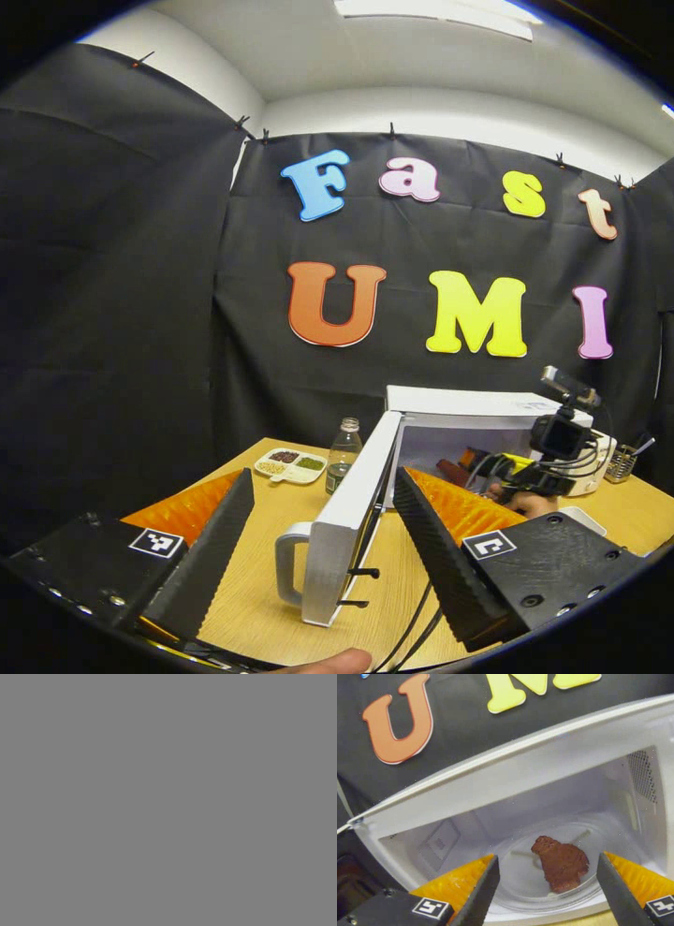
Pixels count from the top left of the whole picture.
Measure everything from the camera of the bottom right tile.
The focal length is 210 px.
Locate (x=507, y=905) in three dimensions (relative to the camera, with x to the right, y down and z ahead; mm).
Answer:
(-4, 170, 248)

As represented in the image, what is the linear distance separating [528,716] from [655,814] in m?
0.47

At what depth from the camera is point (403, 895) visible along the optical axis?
0.268 feet

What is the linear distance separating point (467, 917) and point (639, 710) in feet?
0.59

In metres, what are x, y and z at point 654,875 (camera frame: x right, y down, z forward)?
(0.086, 0.056, 0.088)

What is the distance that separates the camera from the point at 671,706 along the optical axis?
3.81 inches

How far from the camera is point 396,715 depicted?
1.803ft

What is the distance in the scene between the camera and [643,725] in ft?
0.36

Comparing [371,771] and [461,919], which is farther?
[371,771]

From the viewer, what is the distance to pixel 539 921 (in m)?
0.22

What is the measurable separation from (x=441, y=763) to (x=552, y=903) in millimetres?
526

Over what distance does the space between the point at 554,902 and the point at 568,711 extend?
529 millimetres

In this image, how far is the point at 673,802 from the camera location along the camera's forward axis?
0.433ft

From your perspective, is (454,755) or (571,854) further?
(454,755)

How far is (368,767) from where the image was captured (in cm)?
62.4

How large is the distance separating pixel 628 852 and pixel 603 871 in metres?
0.17

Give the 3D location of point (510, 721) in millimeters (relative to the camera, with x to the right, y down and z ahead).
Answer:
(8, -253, 535)

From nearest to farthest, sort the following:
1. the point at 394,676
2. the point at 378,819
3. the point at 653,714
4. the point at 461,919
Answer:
the point at 461,919, the point at 653,714, the point at 378,819, the point at 394,676

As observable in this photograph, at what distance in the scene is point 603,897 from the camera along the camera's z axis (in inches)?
7.76

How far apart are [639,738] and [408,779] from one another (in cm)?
66.0

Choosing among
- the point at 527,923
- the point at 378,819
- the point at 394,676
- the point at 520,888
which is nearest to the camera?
the point at 378,819

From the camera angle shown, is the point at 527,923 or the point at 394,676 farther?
the point at 394,676

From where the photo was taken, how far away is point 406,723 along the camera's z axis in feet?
1.84
